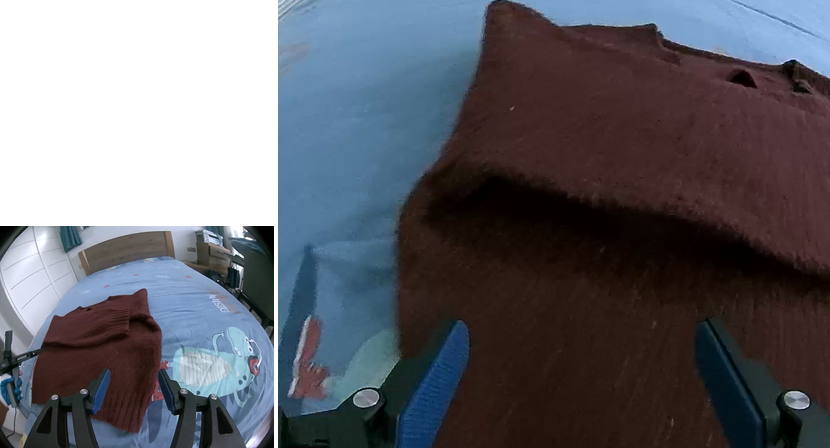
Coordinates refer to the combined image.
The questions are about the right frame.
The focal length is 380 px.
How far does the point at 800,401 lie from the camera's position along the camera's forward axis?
65mm

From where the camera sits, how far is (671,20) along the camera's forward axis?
1.217 feet

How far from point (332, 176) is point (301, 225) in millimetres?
41

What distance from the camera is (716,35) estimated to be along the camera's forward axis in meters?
0.367

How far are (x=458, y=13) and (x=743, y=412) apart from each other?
16.01 inches

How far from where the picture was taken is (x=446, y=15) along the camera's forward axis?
341mm

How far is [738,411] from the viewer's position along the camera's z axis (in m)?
0.073

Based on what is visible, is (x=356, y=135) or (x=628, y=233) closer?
(x=628, y=233)

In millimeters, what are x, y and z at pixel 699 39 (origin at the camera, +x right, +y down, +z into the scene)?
(156, -204, 354)

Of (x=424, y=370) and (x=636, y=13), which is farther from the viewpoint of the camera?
(x=636, y=13)

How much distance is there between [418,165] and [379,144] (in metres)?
0.040

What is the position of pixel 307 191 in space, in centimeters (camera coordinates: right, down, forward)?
(-16.6, -2.1, 21.2)

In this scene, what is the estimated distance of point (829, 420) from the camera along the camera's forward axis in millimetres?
57

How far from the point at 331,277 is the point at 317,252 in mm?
21

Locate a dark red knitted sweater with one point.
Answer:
(669, 190)

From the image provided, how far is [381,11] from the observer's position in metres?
0.351

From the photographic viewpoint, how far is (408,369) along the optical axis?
0.085m

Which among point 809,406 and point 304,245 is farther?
point 304,245
